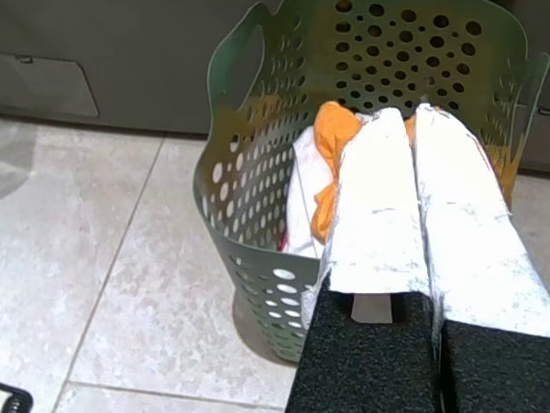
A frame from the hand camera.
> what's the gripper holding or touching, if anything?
it doesn't seem to be clearly holding anything, though its tips are right by some orange cloth and may be touching it.
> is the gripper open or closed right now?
it looks closed, or very nearly, with the two fingers side by side.
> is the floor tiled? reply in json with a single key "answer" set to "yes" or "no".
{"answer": "yes"}
> does the basket @ x=248, y=189 sit further than 1 m away from the lens
no
> Can you measure pixel x=464, y=95 to the basket @ x=248, y=189 in m? Answer in a sentence.
As the crow flies, pixel x=464, y=95 to the basket @ x=248, y=189 is 0.31 m.
